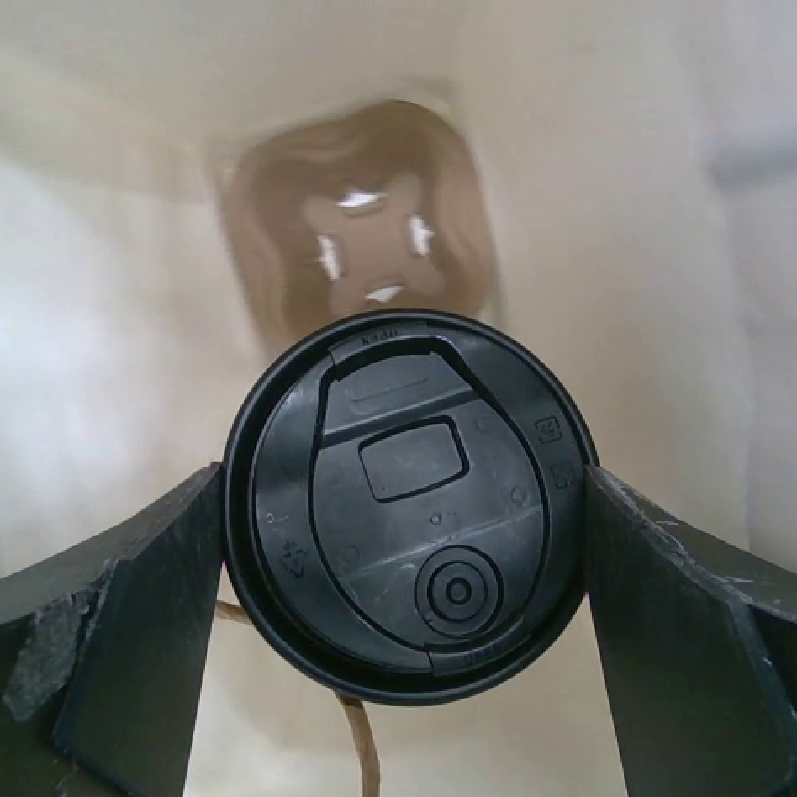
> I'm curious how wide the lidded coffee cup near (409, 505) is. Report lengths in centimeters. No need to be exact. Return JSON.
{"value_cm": 8}
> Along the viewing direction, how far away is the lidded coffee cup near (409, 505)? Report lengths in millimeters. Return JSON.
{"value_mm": 136}
